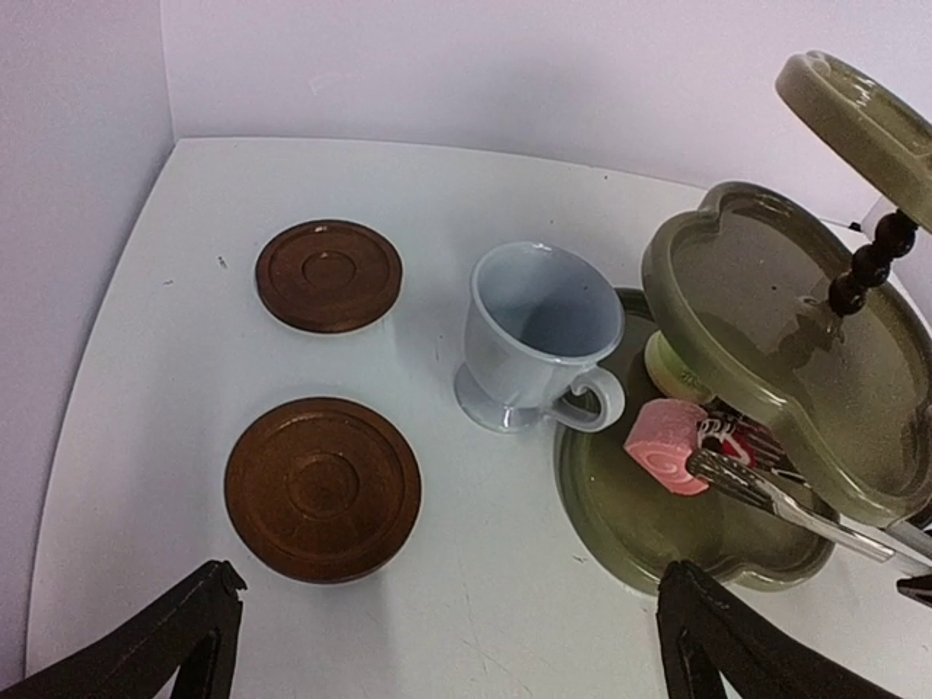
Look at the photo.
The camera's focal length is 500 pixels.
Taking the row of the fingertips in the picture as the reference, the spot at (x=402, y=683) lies below it.
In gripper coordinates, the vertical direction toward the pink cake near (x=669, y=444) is down.
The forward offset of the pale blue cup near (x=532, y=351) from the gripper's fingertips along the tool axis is 149 millimetres.
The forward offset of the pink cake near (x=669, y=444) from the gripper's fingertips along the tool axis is 157 millimetres.
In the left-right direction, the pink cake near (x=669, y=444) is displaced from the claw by 128 millimetres right.
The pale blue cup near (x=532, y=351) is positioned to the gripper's right.
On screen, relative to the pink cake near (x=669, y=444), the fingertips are lower.
